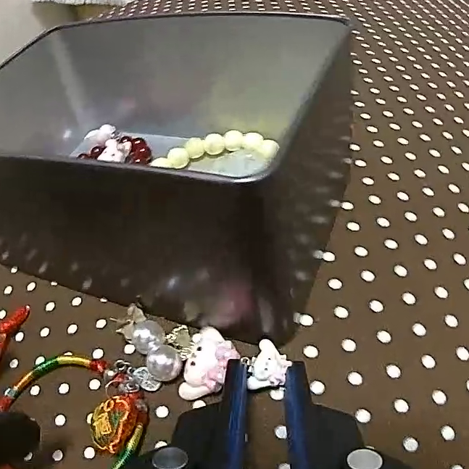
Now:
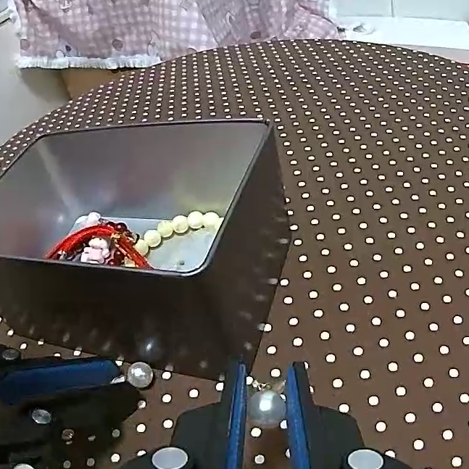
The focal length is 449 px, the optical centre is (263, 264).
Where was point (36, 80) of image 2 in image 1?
[49, 15]
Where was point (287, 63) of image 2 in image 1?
out of view
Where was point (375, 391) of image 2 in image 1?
[462, 341]
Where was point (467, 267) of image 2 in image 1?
out of view
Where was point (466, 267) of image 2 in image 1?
out of view
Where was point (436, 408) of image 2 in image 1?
out of view
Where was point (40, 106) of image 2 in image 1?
hidden
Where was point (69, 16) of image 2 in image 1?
out of view
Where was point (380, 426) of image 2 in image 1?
out of view
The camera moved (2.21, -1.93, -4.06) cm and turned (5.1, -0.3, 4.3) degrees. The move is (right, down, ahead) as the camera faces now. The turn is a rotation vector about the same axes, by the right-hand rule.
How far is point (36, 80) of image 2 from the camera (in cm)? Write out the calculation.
In image 1: (49, 15)
Lens distortion: too large to triangulate
Estimated depth ≈ 102.4 cm
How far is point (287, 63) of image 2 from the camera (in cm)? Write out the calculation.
In image 1: out of view, so can't triangulate
Estimated depth ≈ 40.3 cm
